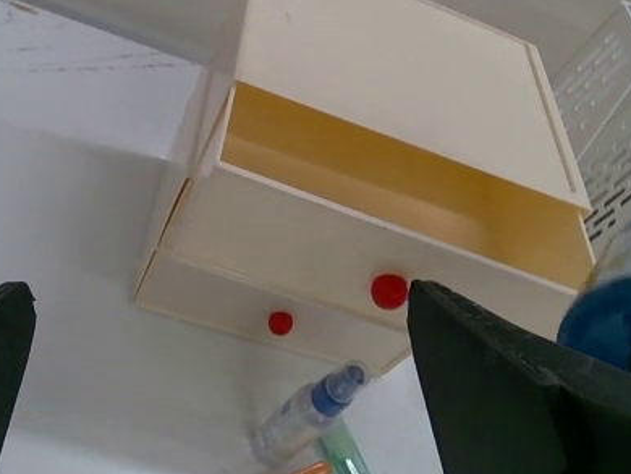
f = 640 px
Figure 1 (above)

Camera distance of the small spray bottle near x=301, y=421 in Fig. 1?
41.3 centimeters
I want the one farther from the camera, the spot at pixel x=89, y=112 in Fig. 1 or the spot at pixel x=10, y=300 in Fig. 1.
the spot at pixel x=89, y=112 in Fig. 1
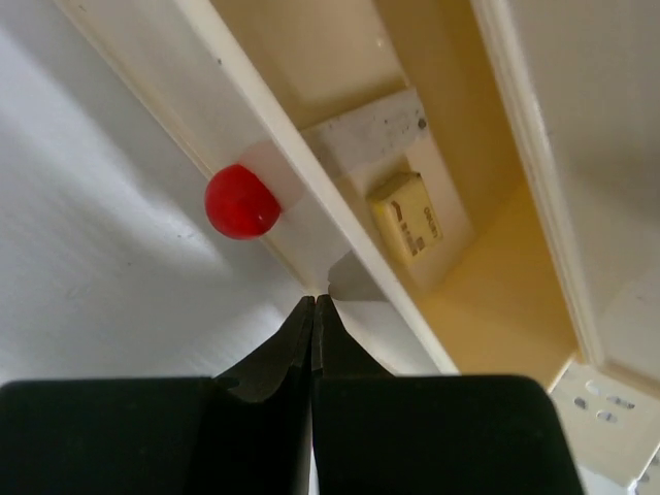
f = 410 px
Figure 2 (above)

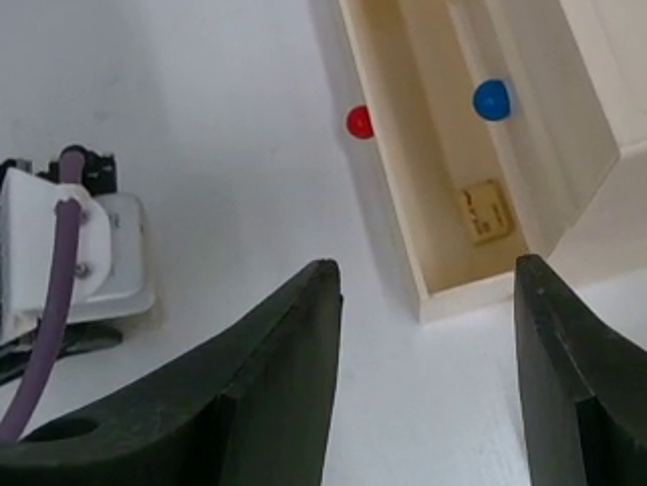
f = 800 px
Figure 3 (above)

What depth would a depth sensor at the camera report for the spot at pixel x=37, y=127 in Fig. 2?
10.7 centimeters
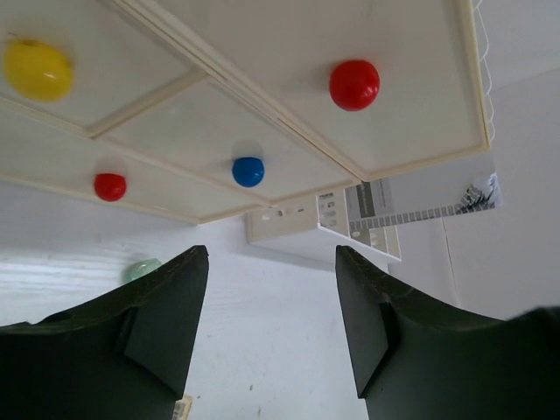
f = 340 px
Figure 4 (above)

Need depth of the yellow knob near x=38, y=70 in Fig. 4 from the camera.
10.7 centimeters
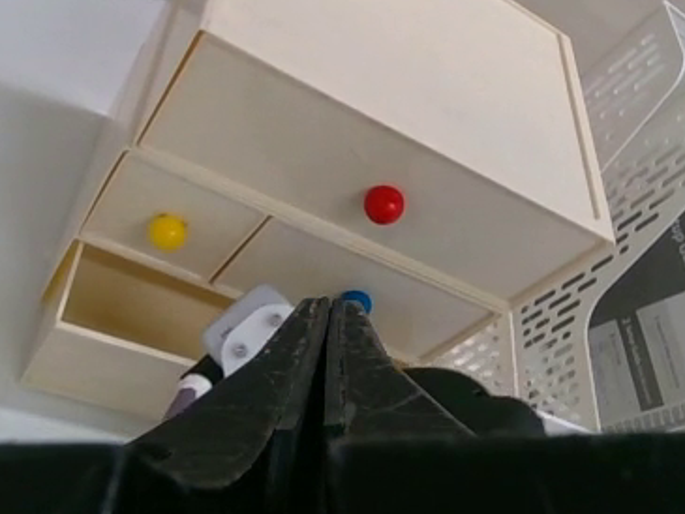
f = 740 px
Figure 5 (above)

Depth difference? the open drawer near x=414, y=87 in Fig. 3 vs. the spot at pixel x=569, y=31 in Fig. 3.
25.3 centimeters
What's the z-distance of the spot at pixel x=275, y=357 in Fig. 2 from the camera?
8.8 centimeters
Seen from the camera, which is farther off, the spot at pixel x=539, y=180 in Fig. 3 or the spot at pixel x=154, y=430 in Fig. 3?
the spot at pixel x=539, y=180 in Fig. 3
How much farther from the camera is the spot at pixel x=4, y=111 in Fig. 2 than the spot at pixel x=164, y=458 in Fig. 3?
3.6 centimeters
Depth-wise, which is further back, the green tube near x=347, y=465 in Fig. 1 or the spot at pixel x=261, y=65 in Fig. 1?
the green tube near x=347, y=465 in Fig. 1
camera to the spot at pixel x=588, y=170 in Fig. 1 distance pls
65.3 centimeters
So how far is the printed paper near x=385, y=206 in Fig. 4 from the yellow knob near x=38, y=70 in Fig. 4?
40.8 centimeters
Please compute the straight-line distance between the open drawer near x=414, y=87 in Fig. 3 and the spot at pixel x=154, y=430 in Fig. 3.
42.6 centimeters
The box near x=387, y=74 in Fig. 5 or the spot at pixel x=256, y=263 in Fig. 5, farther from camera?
the spot at pixel x=256, y=263 in Fig. 5
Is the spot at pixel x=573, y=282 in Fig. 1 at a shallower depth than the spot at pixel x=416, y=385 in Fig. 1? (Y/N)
Y
